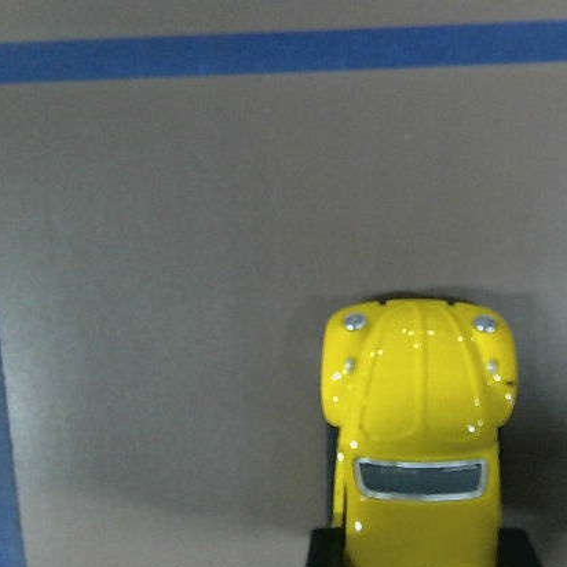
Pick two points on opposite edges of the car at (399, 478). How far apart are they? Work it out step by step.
Actual span ≈ 3.9 cm
Edges: (333, 478), (498, 478)
Span in pixels = 498 - 333 = 165 px
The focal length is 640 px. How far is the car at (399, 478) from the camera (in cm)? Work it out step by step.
Distance = focal length × actual span / span in pixels = 640 × 3.9 / 165 = 15.1 cm
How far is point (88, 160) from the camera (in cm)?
16.7
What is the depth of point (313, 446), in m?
0.179
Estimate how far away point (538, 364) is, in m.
0.175
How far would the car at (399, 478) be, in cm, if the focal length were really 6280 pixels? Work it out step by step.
Distance = focal length × actual span / span in pixels = 6280 × 3.9 / 165 = 148.4 cm
